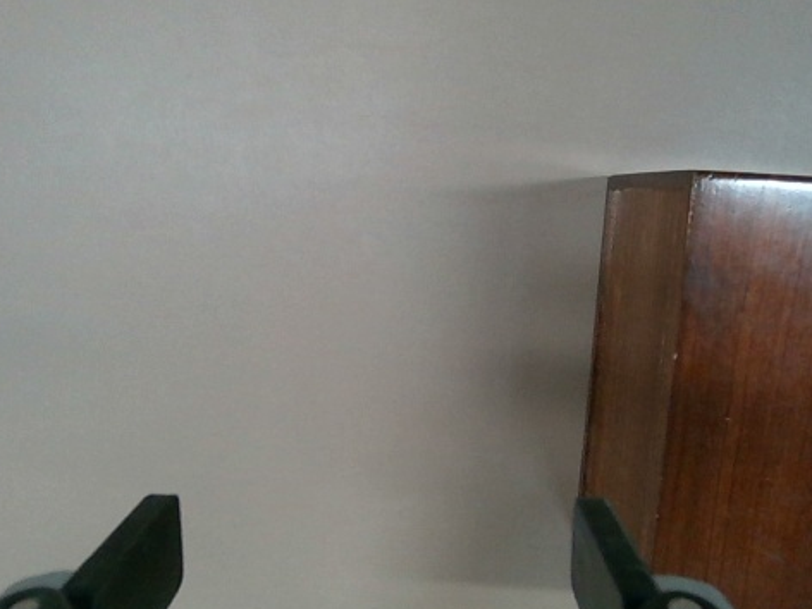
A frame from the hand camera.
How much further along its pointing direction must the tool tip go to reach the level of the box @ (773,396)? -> About 10 inches.
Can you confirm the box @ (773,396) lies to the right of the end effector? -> yes
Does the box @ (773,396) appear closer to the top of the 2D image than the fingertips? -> Yes.
